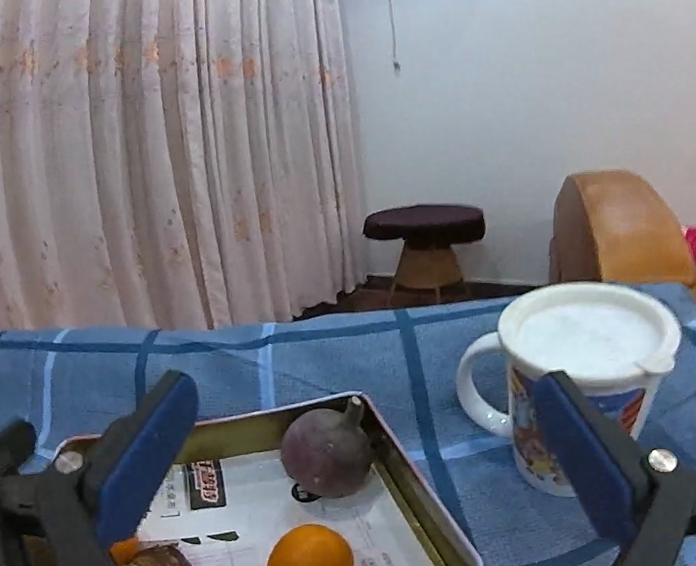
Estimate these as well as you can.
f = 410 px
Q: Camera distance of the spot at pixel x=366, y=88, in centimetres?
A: 237.1 centimetres from the camera.
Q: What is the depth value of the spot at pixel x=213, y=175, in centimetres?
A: Maybe 150.5 centimetres.
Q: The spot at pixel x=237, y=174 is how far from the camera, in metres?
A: About 1.639 metres.
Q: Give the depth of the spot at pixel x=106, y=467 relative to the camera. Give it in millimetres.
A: About 65 millimetres.
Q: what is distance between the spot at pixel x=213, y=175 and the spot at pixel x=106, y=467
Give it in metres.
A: Somewhere around 1.585 metres.
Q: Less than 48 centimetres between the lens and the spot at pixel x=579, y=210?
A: no
